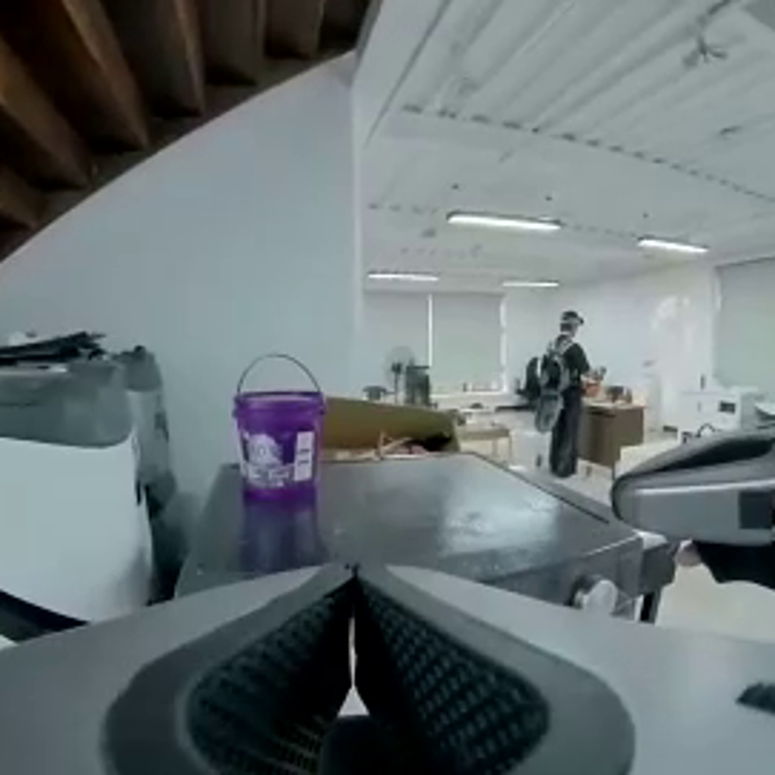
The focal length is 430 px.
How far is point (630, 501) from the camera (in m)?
0.18
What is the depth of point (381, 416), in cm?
146.1
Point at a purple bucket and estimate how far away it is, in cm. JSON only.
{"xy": [278, 424], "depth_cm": 70.3}
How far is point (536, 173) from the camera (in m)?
3.17
